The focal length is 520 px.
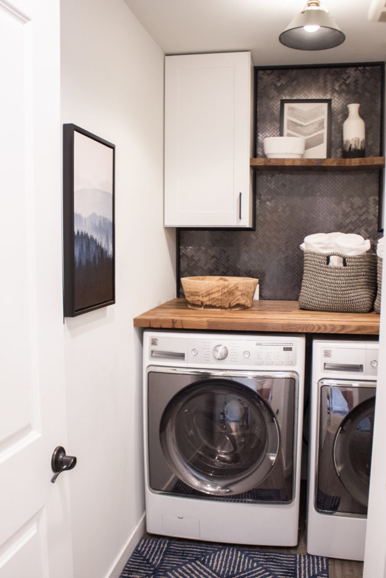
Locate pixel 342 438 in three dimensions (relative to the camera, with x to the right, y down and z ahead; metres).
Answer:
(0.64, 0.63, 2.18)

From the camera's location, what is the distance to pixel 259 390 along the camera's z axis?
2199 millimetres

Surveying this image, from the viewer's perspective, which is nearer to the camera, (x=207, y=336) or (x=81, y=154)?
(x=81, y=154)

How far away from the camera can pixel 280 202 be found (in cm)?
303

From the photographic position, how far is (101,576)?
76.1 inches

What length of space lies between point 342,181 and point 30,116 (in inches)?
89.4

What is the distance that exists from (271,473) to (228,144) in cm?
163

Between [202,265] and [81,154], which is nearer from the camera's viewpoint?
[81,154]

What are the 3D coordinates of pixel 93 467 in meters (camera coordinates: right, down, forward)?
(-0.36, 0.64, 1.85)

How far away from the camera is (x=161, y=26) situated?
2.39 metres

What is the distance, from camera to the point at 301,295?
262 cm

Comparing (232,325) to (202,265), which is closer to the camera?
(232,325)

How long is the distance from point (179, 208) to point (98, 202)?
1068 millimetres

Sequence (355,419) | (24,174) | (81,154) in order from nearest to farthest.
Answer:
(24,174), (81,154), (355,419)

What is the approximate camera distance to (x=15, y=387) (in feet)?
3.28

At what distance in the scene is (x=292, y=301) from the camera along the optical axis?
3.01 meters

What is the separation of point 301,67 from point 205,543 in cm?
255

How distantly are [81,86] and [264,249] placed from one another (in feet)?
5.38

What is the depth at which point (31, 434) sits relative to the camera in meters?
1.07

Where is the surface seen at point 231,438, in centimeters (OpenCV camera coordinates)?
(17, 66, 228)

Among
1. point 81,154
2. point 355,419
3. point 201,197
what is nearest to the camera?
point 81,154

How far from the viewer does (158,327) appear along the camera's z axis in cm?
230

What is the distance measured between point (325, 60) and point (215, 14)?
849 mm
